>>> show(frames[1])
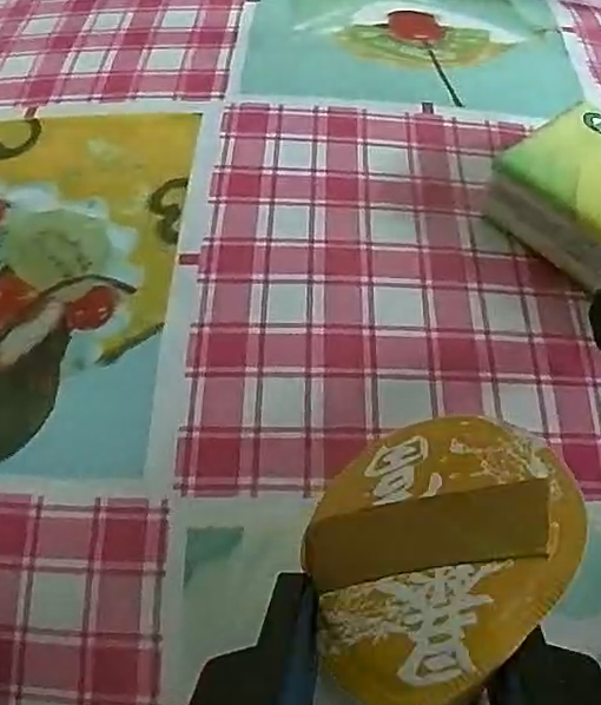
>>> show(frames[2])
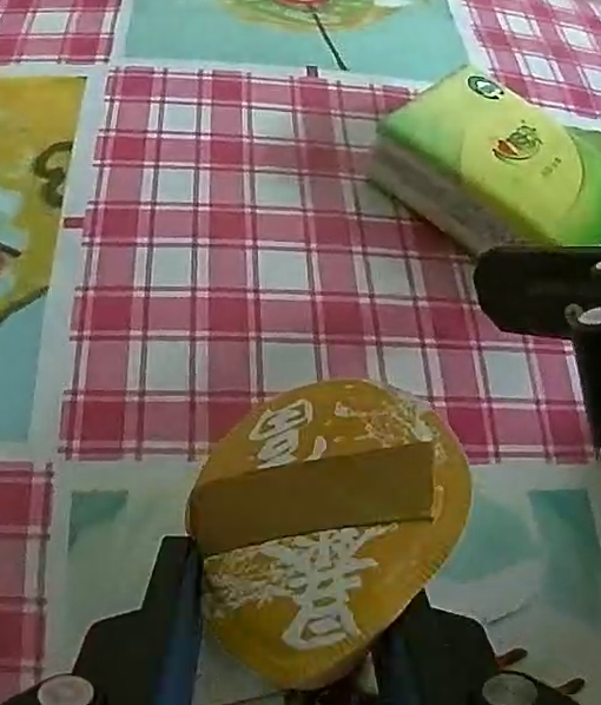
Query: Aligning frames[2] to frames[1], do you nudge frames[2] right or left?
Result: Right.
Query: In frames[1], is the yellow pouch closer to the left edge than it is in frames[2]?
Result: No.
